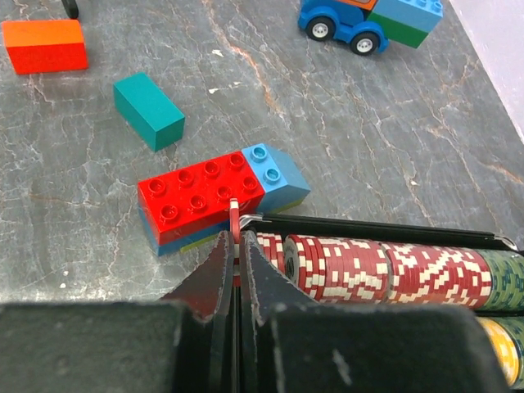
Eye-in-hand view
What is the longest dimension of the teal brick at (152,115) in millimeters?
End to end, the teal brick at (152,115) spans about 55 mm.

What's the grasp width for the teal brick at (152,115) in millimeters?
The real-world width of the teal brick at (152,115) is close to 33 mm.

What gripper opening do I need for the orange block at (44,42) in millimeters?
The real-world width of the orange block at (44,42) is close to 35 mm.

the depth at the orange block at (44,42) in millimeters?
The camera's distance to the orange block at (44,42) comes out to 245 mm.

